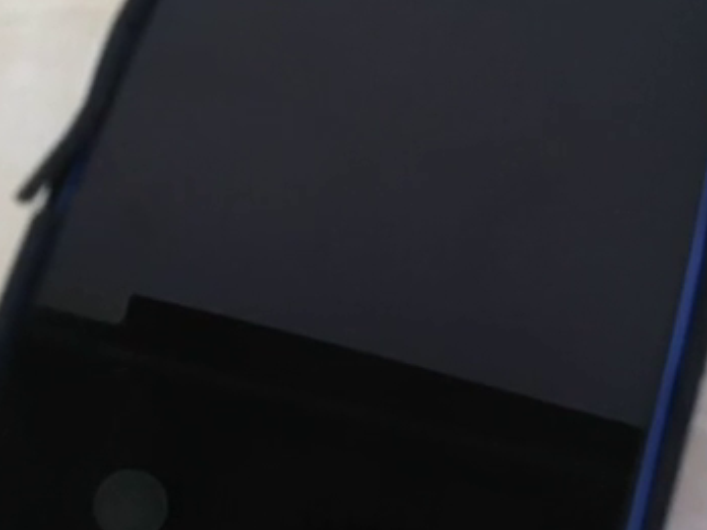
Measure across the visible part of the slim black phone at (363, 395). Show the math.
True size ≈ 7.7 cm
Opposite edges: (3, 304), (673, 474)
Apparent size = √((673 - 3)² + (474 - 304)²) = 691 px
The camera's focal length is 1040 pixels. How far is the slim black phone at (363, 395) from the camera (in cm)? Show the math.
Distance = focal length × true size / apparent size = 1040 × 7.7 / 691 = 11.6 cm
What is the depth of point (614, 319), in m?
0.112
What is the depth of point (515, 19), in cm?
12.0
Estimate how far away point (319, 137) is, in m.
0.116
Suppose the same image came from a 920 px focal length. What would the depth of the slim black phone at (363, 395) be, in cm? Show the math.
Distance = focal length × true size / apparent size = 920 × 7.7 / 691 = 10.3 cm
